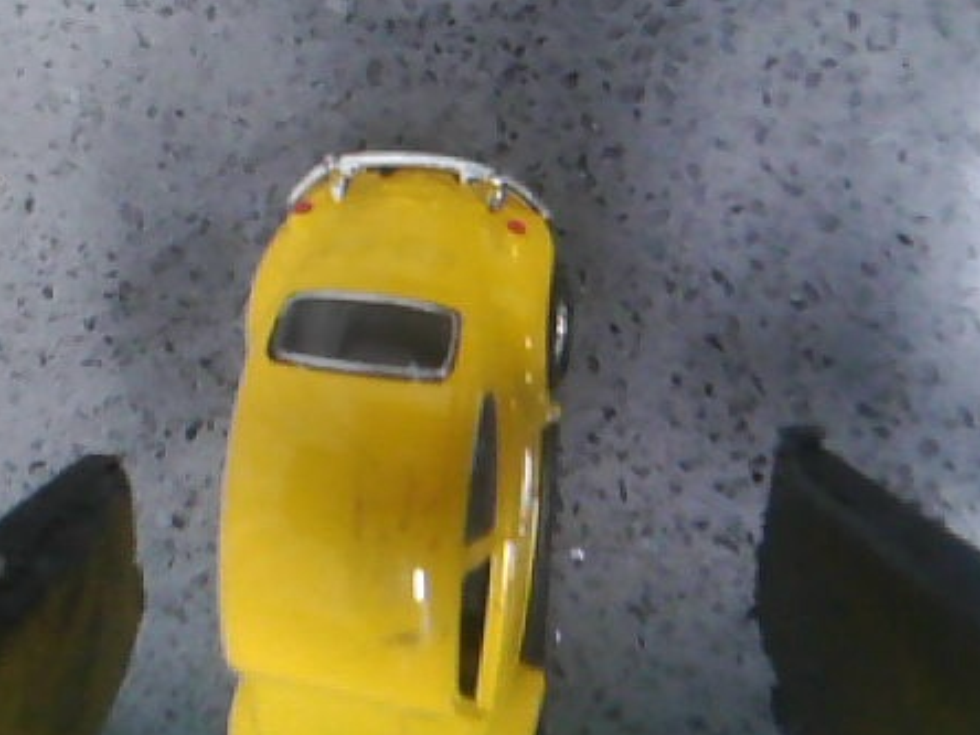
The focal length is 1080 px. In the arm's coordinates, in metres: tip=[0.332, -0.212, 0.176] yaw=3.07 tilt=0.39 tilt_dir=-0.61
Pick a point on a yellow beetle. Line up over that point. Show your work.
Yellow beetle: pixel (389, 453)
Spot straight below the gripper: (473, 531)
Offset right in the image: about -0.010 m
Offset up in the image: about 0.009 m
Image right, in the arm's axes = (cos(yaw), sin(yaw)) = (cos(3.07), sin(3.07)) = (-0.997, 0.072)
Image up, in the arm's axes = (-sin(yaw), cos(yaw)) = (-0.072, -0.997)
Move = offset right * image right + offset up * image up = -0.010 * (-0.997, 0.072) + 0.009 * (-0.072, -0.997) = (0.009, -0.010) m
Target = tip + move = (0.332, -0.212) + (0.009, -0.010) = (0.341, -0.222) m
Distance to move = sqrt(0.009^2 + (-0.010)^2) = 0.013 m
Already lined up (within 0.02 m)? 0.013 < 0.02, so yes
